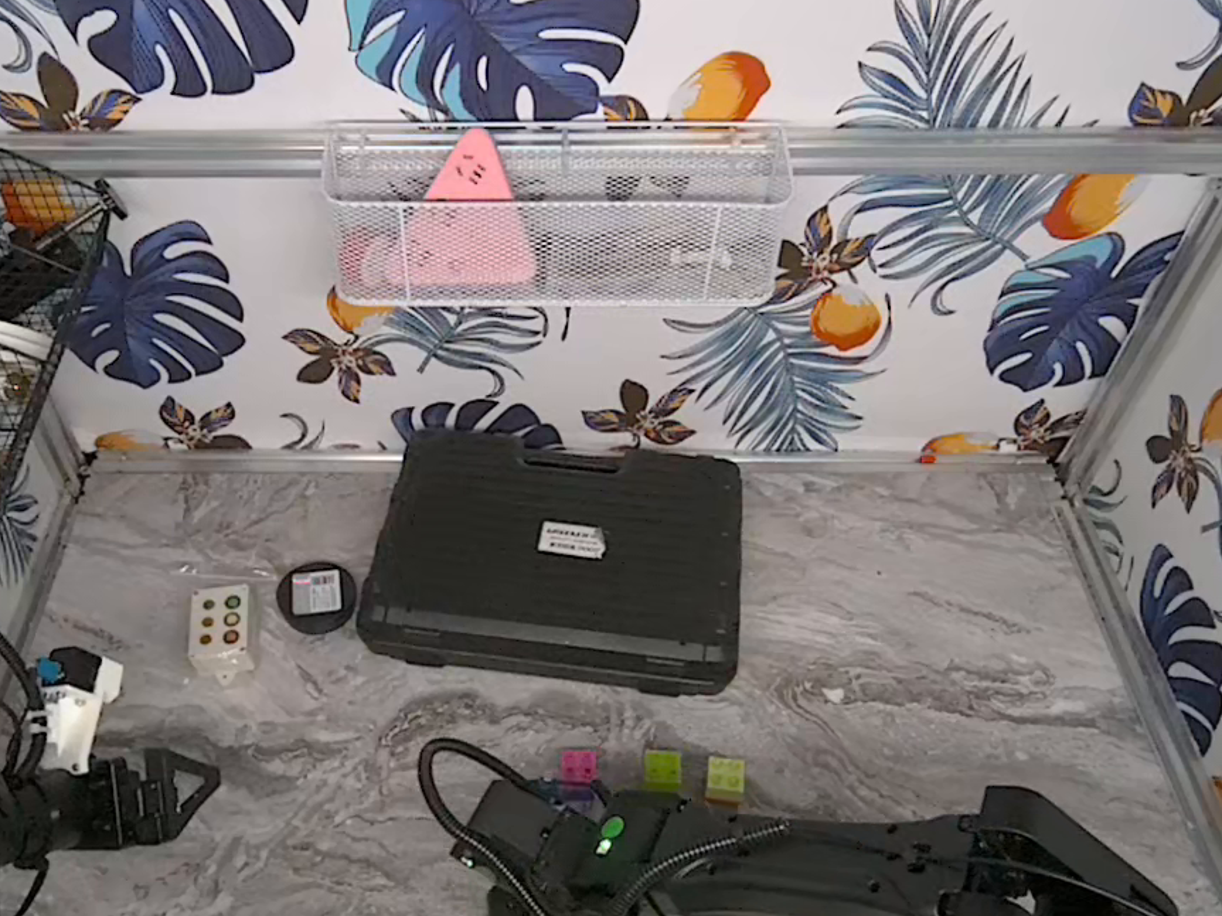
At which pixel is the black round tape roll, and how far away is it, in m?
(316, 599), 1.090 m
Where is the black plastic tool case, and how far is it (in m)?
(476, 537), 1.069 m
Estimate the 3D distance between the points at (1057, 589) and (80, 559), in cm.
106.0
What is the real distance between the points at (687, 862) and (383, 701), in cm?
50.5
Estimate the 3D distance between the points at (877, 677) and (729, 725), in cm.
16.4
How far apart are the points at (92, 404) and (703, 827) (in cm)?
93.0
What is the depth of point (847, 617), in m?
1.108
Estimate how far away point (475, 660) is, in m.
1.059
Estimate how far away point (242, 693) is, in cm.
104.4
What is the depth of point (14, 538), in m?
1.168
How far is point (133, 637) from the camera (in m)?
1.083
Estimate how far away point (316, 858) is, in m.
0.935
